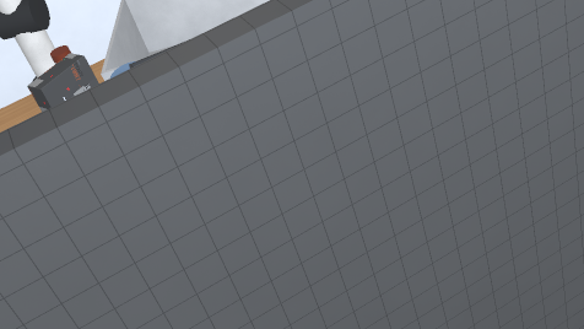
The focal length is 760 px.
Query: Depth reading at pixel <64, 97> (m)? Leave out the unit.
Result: 1.11
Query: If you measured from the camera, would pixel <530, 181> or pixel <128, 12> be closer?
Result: pixel <530, 181>
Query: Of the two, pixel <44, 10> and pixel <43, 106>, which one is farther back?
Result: pixel <44, 10>
